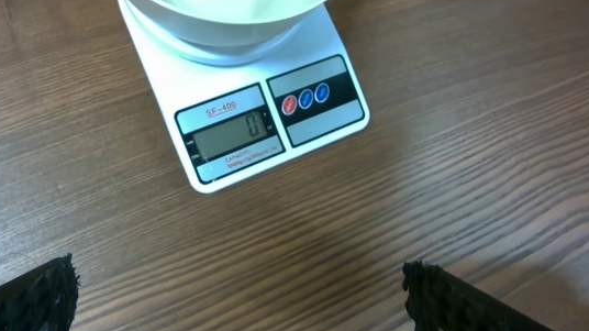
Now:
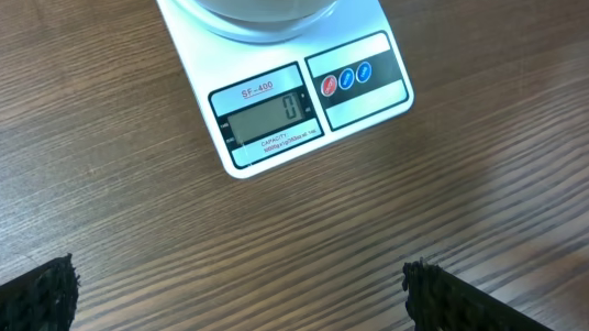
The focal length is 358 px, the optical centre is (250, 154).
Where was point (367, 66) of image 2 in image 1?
[325, 87]
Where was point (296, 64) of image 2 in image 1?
[258, 85]
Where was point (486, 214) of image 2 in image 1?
[440, 225]
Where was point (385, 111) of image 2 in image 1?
[343, 129]
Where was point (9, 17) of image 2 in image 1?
out of view
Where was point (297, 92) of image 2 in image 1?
[259, 111]
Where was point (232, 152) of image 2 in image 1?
[197, 168]
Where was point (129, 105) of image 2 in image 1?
[99, 123]
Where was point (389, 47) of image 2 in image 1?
[345, 70]
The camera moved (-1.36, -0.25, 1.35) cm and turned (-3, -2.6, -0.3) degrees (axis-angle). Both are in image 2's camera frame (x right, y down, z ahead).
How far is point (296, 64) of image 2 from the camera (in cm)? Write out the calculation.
Same point in image 1: (258, 85)
Lens distortion: small
Without the rotation = (258, 85) rotated by (3, 2.6, 0.3) degrees = (275, 65)
Parallax in x = 275 - 296 = -21 px
Pixels from centre = 275 - 250 = 25 px
Depth = (focal length · move right - pixels from centre · move ahead) / parallax = (358 · (-1.36) - 25 · 1.35) / (-21) = (-486.88 - 33.75) / (-21) = -520.63 / (-21) = 24.8 cm
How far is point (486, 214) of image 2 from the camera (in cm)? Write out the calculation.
Same point in image 1: (440, 225)
Lens distortion: small
Without the rotation = (440, 225) rotated by (3, 2.6, 0.3) degrees = (459, 208)
Parallax in x = 459 - 486 = -27 px
Pixels from centre = 459 - 250 = 209 px
Depth = (focal length · move right - pixels from centre · move ahead) / parallax = (358 · (-1.36) - 209 · 1.35) / (-27) = (-486.88 - 282.15) / (-27) = -769.03 / (-27) = 28.5 cm
